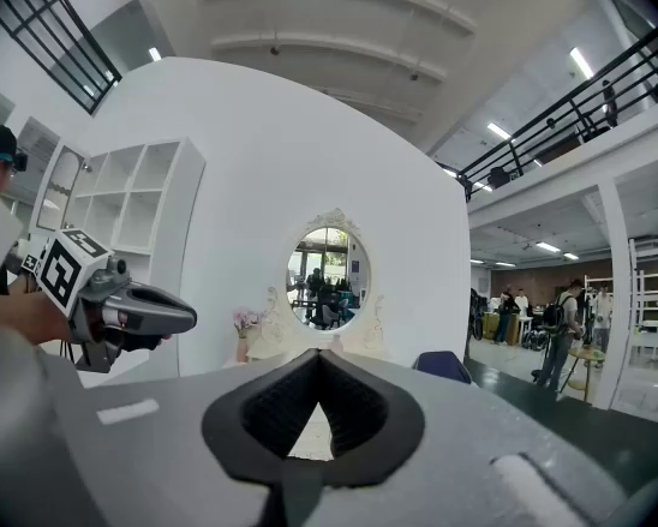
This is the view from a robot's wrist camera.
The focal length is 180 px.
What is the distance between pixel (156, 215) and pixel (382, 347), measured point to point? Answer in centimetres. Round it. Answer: 135 cm.
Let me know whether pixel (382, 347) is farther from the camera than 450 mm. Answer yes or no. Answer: Yes.
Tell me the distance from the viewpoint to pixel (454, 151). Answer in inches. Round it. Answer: 149 in.
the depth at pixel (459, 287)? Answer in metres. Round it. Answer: 1.12 m.
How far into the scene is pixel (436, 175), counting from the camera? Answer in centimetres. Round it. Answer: 117 cm.
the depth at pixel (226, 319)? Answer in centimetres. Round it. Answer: 87 cm.
